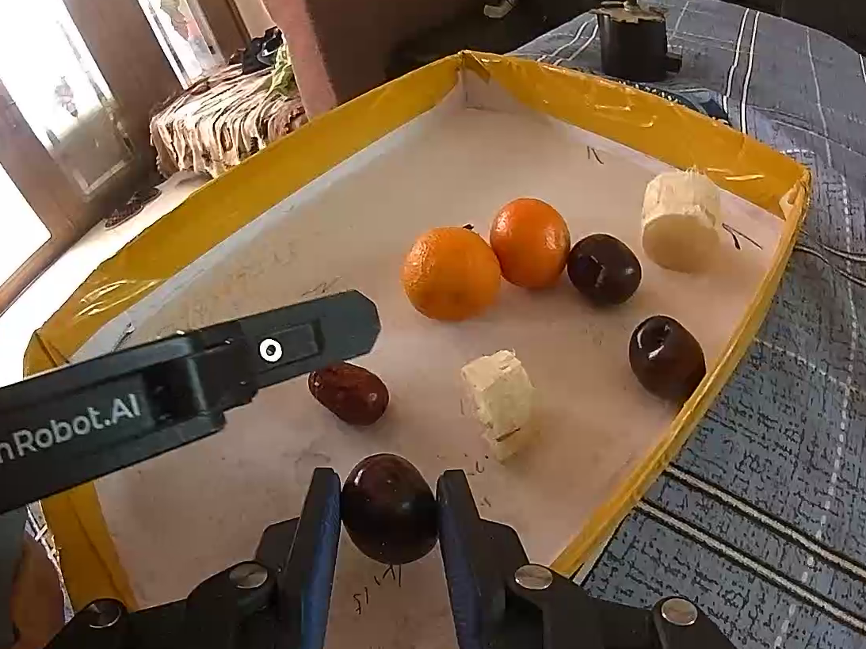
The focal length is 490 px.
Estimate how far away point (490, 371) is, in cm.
14.1
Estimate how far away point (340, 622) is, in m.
0.13
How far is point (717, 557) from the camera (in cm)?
11.3
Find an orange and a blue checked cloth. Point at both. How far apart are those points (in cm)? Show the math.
Orange: pixel (449, 272), depth ≈ 16.9 cm
Blue checked cloth: pixel (779, 534), depth ≈ 10.8 cm
Offset in the image plane ≈ 13.3 cm
Depth offset = 16.9 − 10.8 = 6.1 cm
Distance = √(offset in the image plane² + depth offset²) = √(13.3² + 6.1²) = 14.6 cm
